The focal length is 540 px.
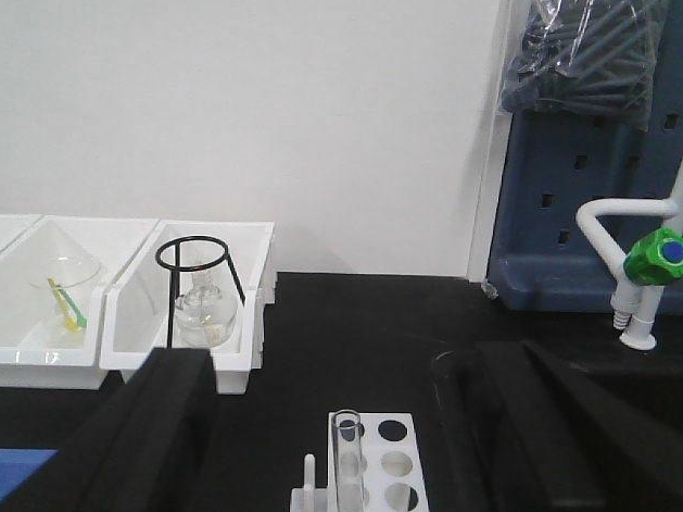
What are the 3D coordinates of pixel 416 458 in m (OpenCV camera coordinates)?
(0.056, 0.152, 0.410)

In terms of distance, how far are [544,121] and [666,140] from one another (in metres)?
0.16

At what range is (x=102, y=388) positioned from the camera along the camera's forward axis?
597 mm

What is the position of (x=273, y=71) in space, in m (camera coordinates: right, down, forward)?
(-0.089, -0.239, 0.689)

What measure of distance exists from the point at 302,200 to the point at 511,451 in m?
0.70

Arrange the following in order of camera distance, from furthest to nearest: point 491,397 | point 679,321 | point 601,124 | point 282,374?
1. point 679,321
2. point 601,124
3. point 282,374
4. point 491,397

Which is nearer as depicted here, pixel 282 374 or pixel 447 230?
pixel 282 374

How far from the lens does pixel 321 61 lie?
2.239 ft

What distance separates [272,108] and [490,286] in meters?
0.39

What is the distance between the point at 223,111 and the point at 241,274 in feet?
0.72

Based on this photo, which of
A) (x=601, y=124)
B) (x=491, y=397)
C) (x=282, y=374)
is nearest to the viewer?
(x=491, y=397)

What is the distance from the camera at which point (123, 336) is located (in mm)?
575

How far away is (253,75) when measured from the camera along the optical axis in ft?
2.27

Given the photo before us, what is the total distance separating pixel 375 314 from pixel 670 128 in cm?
44.6

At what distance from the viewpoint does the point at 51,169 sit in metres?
0.76

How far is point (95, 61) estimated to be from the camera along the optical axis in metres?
0.69

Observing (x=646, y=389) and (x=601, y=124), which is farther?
(x=601, y=124)

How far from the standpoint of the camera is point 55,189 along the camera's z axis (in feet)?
2.54

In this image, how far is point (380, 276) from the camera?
0.82 metres

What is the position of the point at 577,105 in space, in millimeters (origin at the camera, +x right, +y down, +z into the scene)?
(271, -173, 616)

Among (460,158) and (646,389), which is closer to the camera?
(646,389)

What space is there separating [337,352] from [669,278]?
36.6 cm

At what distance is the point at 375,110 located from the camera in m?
0.71
